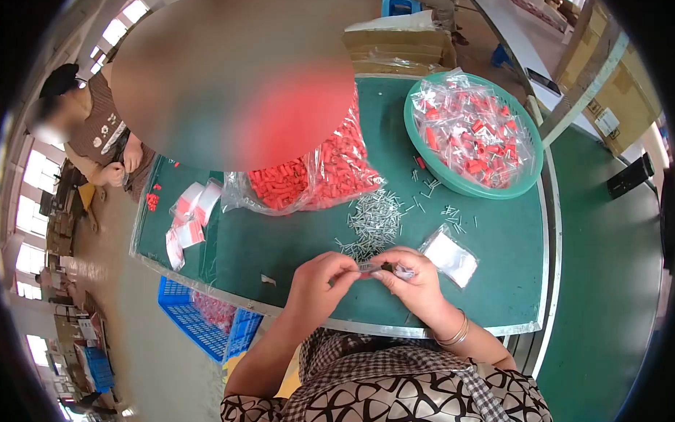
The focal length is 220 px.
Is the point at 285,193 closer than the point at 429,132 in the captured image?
No

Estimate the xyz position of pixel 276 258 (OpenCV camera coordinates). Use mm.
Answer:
(-118, 90, 410)

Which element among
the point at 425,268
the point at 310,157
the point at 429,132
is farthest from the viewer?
the point at 310,157

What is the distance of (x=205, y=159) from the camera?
509 mm

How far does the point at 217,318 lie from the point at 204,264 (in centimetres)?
91.8

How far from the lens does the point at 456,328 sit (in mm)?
261

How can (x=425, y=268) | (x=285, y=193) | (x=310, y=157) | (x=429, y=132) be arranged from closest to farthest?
(x=425, y=268)
(x=429, y=132)
(x=310, y=157)
(x=285, y=193)

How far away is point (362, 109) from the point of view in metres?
0.482

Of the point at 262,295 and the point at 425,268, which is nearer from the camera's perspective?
the point at 425,268

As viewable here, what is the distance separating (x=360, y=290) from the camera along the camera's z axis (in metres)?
0.367

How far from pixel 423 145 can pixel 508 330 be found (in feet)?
1.243

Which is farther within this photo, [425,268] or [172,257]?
[172,257]

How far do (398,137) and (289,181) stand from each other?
23.5 cm

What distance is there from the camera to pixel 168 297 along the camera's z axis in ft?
3.306

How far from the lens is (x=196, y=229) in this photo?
0.447m

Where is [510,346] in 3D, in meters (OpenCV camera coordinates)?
(0.442, 0.341, 0.356)

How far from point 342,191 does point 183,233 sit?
0.398 meters

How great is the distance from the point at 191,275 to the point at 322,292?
0.382 metres

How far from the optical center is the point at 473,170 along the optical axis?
0.291 metres

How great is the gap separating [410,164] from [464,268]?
0.220 m

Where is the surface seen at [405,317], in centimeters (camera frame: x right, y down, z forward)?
(11.6, 18.1, 33.9)

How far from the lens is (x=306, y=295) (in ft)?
0.820

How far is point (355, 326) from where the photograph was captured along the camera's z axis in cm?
34.8
